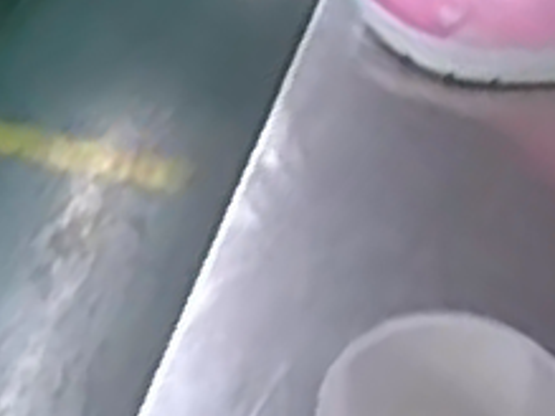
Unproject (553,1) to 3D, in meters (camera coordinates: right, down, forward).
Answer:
(0.121, -0.090, 0.737)

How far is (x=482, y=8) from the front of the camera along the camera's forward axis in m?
0.752

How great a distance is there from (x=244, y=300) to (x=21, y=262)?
0.120m

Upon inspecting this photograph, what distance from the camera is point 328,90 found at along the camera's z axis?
778 mm

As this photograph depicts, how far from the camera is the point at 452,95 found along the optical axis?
77.9 centimetres

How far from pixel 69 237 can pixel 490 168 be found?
0.197 m

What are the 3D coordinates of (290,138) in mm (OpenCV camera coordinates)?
(6, -32, 750)

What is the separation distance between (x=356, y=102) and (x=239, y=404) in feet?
0.584

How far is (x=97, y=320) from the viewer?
2.410 feet

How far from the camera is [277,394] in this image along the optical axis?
2.198 ft

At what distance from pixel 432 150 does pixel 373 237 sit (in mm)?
66

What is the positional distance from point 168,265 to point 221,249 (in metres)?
0.032

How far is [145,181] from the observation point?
0.778 metres

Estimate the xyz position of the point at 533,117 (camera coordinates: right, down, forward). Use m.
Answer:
(0.118, -0.042, 0.778)

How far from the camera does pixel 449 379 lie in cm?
61.1

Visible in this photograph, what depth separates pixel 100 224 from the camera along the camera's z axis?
2.510 feet

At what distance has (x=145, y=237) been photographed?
75.8 cm

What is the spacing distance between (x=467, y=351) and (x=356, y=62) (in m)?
0.234
